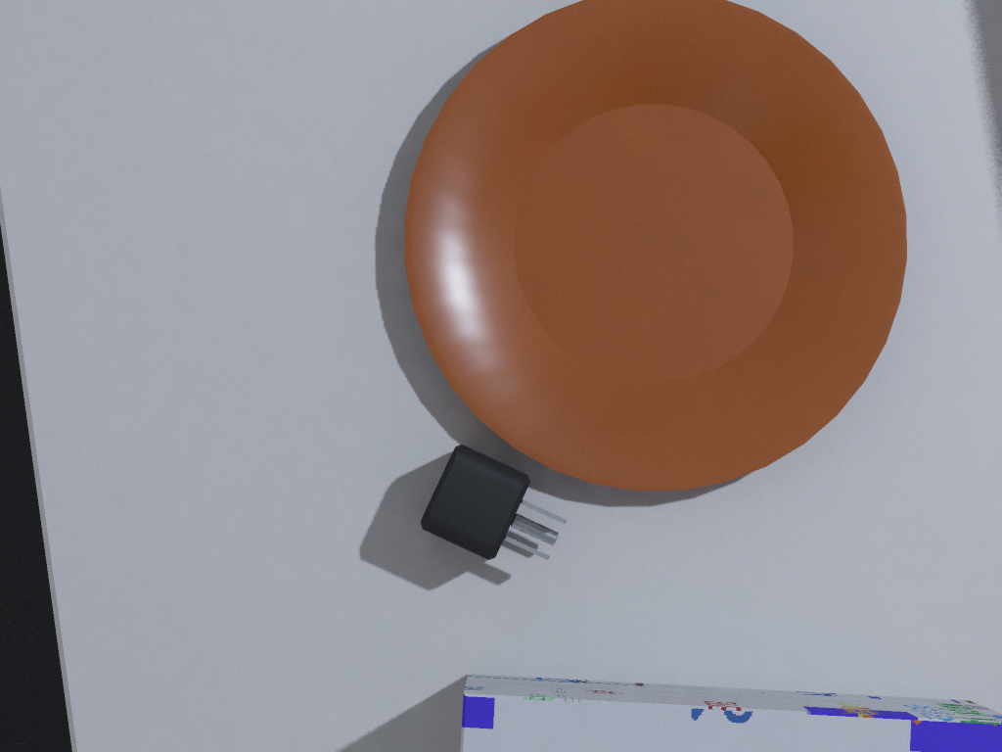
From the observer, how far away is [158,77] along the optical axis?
3.002ft

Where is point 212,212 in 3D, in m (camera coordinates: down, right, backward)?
(-0.054, -0.095, -0.913)

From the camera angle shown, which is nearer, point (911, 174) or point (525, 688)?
point (525, 688)

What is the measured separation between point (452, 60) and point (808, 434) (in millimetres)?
170

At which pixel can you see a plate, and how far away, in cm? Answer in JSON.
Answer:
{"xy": [656, 241], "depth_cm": 90.8}

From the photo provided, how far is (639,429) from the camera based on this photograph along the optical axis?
89.8 centimetres

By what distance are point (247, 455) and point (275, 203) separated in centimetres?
8.4

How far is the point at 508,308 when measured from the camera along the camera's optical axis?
0.904 metres

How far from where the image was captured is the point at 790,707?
82.4 cm

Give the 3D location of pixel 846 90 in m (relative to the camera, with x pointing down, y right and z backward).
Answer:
(-0.093, 0.112, -0.898)

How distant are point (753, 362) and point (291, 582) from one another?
16.8cm

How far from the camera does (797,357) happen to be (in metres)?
0.899

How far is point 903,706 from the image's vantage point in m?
0.857

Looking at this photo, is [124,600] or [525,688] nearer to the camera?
[525,688]

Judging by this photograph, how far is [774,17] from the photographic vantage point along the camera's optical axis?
3.004 feet

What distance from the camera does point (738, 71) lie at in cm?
90.3

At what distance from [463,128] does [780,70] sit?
0.345 feet
